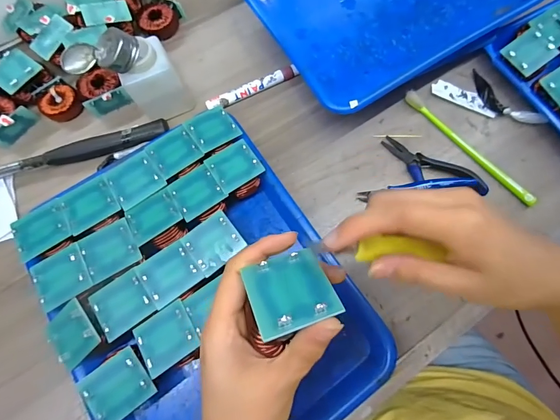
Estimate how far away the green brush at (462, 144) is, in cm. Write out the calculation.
Edge pixels: (406, 94), (534, 205)
Physical size across the line of sight ≈ 20.0 cm
Size in pixels = sqrt((534 - 406)^2 + (205 - 94)^2) = 169 px
Focal length ≈ 340 px
Depth = focal length * physical size / size in pixels = 340 * 20.0 / 169 = 40.2 cm
